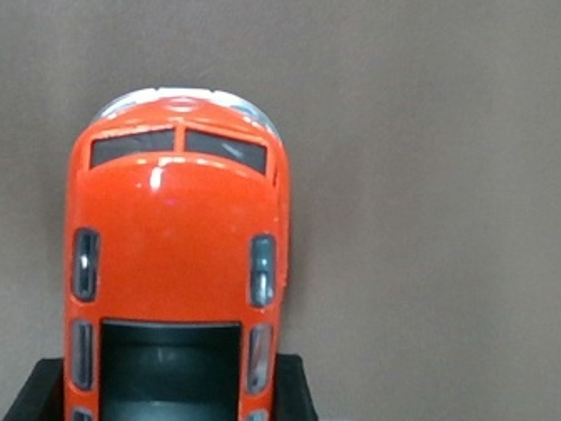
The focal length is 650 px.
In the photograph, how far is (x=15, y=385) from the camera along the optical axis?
0.175 metres

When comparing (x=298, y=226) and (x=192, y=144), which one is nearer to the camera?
(x=192, y=144)

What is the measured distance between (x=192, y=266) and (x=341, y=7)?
0.286 ft

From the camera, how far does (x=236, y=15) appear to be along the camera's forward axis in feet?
0.543

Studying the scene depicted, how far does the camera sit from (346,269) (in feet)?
0.601

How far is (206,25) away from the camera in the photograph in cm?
16.5

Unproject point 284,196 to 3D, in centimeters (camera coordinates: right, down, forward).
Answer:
(0.1, -0.3, 13.3)

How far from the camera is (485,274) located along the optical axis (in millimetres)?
189

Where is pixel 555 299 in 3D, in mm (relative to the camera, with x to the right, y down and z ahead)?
(77, 25, 194)

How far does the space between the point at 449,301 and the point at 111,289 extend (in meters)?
0.106

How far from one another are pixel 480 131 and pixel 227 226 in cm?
9.2

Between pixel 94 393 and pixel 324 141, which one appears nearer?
pixel 94 393

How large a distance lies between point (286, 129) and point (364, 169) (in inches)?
0.95

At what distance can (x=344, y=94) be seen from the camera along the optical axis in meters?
0.174

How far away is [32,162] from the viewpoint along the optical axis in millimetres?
165

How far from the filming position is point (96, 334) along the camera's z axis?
0.394 ft

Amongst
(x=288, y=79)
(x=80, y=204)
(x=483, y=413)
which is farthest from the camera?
(x=483, y=413)

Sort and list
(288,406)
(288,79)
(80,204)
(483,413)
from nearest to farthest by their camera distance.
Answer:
(80,204), (288,406), (288,79), (483,413)

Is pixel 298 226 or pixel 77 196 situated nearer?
pixel 77 196

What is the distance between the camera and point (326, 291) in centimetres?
18.3

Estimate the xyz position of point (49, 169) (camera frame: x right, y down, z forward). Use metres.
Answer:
(-0.061, -0.011, 0.166)

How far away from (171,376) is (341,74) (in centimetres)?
9.1

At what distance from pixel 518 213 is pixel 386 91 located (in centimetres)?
5.1
